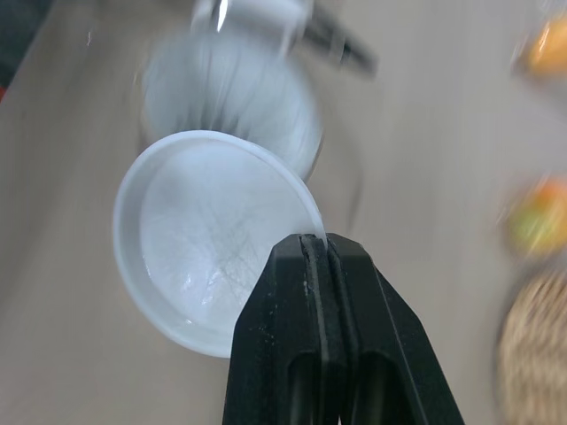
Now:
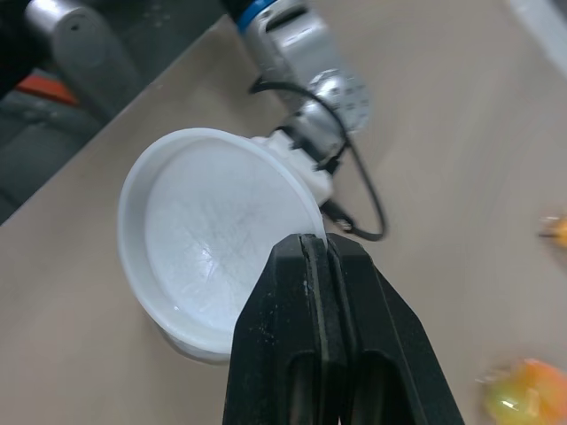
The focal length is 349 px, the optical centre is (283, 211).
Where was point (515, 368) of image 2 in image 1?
[524, 193]
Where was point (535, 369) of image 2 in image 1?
[543, 186]
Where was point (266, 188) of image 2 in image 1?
moved
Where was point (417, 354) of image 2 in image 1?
on the gripper
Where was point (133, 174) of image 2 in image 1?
moved
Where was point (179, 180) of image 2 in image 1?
moved
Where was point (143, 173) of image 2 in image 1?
moved
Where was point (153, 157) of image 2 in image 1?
moved
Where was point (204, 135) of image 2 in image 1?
moved
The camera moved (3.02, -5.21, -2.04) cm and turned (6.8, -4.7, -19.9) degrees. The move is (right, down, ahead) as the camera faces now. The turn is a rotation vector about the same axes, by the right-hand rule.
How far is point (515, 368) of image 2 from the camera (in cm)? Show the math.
Same point in image 1: (524, 193)
Lens distortion: small
Without the rotation = (524, 193) rotated by (-6.8, 4.7, 19.9) degrees = (556, 329)
Shift in x = 556 - 515 = 41 px
Pixels from centre = 556 - 283 = 273 px
Depth = (focal length × move right - pixels from centre × move ahead) / shift = (349 × 3.02 - 273 × (-2.04)) / 41 = (1053.98 - (-556.92)) / 41 = 1610.9 / 41 = 39.3 cm
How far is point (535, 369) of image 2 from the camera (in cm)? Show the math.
Same point in image 1: (543, 186)
Lens distortion: small
Without the rotation = (543, 186) rotated by (-6.8, 4.7, 19.9) degrees = (579, 329)
Shift in x = 579 - 535 = 44 px
Pixels from centre = 579 - 283 = 296 px
Depth = (focal length × move right - pixels from centre × move ahead) / shift = (349 × 3.02 - 296 × (-2.04)) / 44 = (1053.98 - (-603.84)) / 44 = 1657.82 / 44 = 37.7 cm
